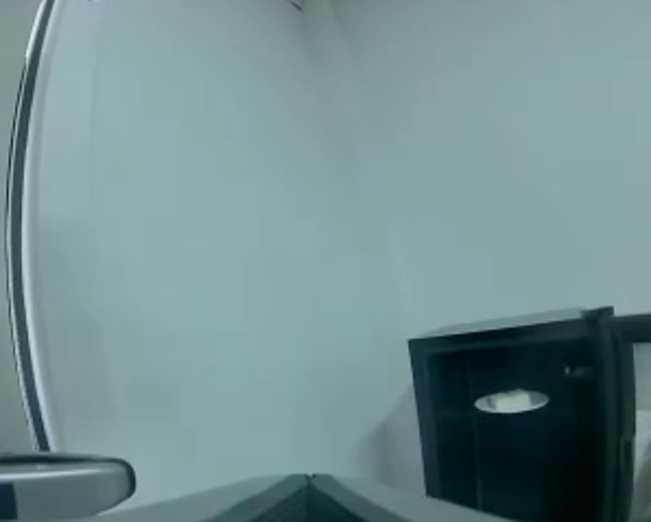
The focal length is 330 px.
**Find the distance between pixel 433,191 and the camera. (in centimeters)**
around 119.7 cm

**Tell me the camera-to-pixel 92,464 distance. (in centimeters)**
around 13.8 cm

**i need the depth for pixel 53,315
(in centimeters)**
around 45.3 cm

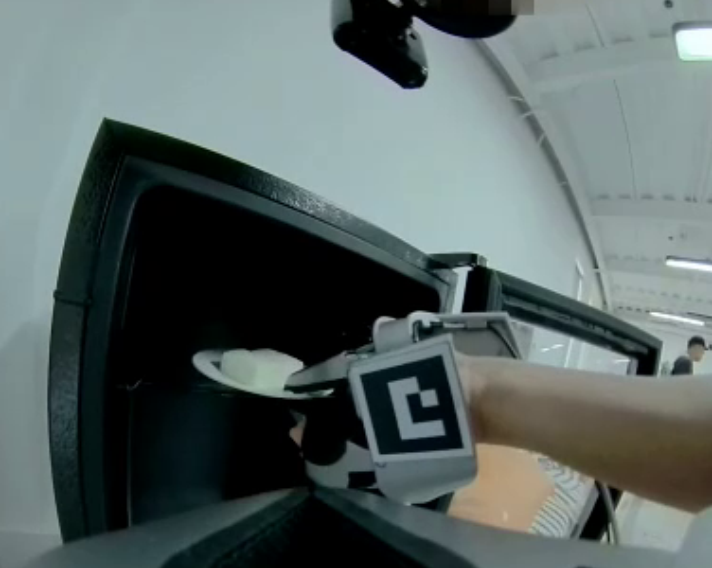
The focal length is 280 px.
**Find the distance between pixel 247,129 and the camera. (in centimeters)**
around 71.0 cm

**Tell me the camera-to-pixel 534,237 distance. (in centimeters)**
around 171.3 cm

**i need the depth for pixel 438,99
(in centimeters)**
around 114.0 cm

